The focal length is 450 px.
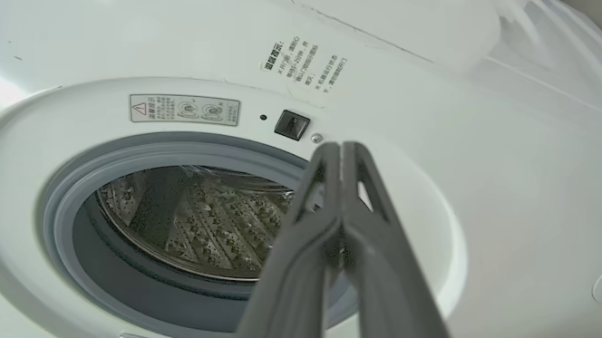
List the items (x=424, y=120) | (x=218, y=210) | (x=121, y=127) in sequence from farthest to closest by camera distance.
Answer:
(x=218, y=210) → (x=121, y=127) → (x=424, y=120)

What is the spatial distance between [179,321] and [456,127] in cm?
42.8

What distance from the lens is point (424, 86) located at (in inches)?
11.41

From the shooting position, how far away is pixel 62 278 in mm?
514

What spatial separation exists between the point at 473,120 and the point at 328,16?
0.13 meters

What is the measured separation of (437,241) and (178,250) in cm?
39.3

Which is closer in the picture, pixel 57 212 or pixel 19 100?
pixel 19 100

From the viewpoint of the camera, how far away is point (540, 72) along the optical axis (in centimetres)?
36.5

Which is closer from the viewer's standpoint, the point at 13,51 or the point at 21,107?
the point at 13,51

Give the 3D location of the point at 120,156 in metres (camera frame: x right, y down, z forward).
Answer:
(-0.147, -0.011, 0.376)

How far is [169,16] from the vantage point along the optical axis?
268 millimetres

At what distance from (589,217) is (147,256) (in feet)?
1.70

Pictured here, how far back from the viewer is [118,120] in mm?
351

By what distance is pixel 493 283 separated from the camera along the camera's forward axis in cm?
44.1

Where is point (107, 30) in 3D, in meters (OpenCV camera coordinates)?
(-0.119, -0.086, 0.277)

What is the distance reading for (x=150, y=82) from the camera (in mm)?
324

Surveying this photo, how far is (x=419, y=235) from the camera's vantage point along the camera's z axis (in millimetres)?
425

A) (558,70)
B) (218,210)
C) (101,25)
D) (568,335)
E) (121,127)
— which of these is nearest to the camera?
(101,25)

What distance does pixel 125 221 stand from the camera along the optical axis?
1.998ft

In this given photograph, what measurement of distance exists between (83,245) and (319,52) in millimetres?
359

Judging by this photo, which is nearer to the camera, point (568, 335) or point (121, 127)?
point (121, 127)

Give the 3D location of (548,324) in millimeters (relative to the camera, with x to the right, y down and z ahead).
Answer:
(276, 174, 493)

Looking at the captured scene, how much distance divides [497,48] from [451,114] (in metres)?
0.11
